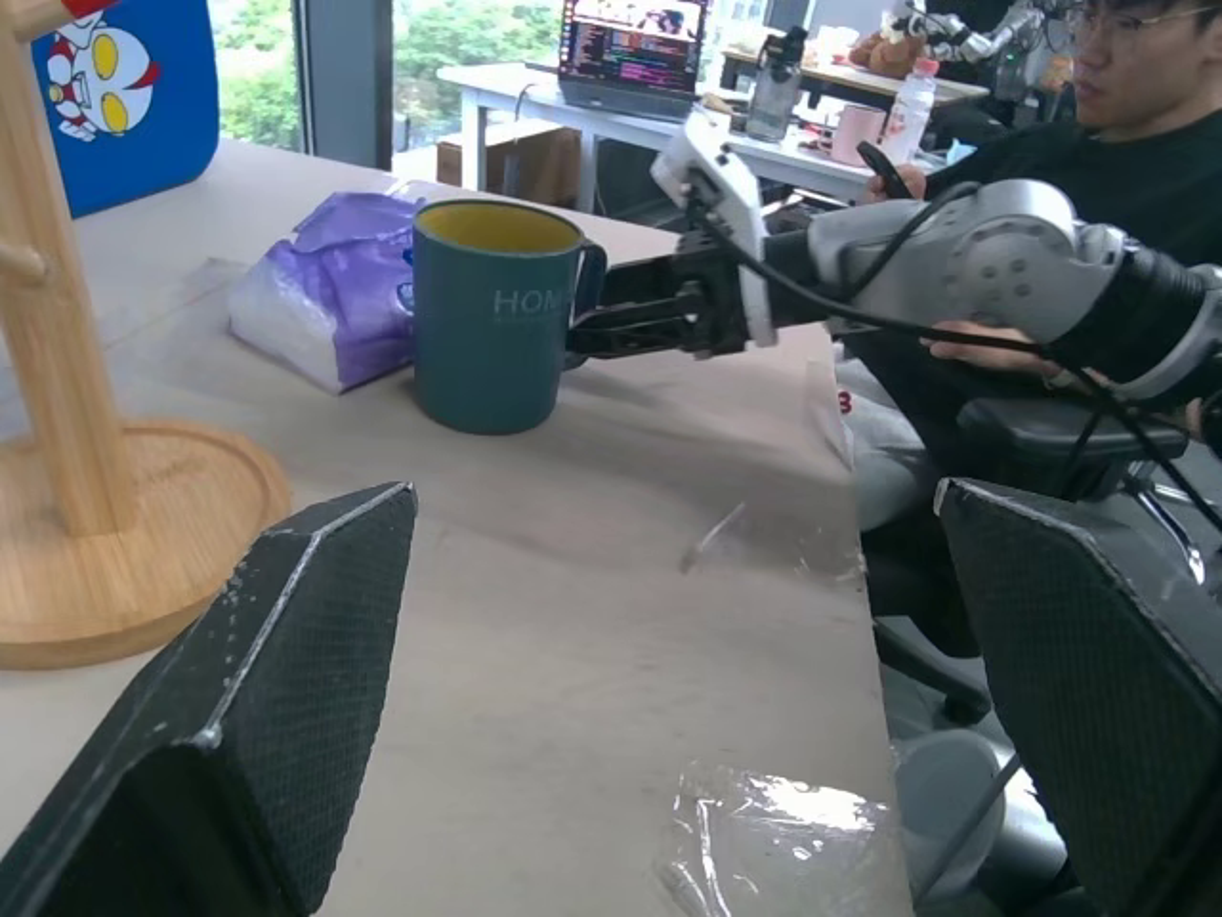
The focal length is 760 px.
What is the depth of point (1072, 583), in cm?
7.2
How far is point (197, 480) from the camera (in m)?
0.283
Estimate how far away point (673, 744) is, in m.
0.232
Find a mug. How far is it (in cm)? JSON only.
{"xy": [493, 316], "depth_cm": 32.4}
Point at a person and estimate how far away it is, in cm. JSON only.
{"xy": [1146, 115], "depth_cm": 84.8}
